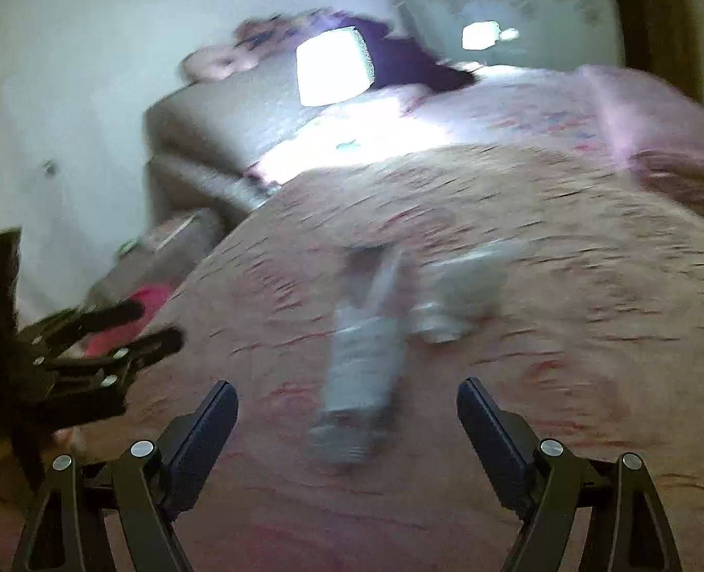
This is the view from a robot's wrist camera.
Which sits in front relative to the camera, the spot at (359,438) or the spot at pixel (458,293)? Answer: the spot at (359,438)
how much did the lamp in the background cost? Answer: there's no way to tell its price from the photo.
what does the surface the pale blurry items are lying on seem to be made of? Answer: it looks like some kind of soft, wrinkled fabric.
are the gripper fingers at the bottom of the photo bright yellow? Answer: no, they're dark, close to black.
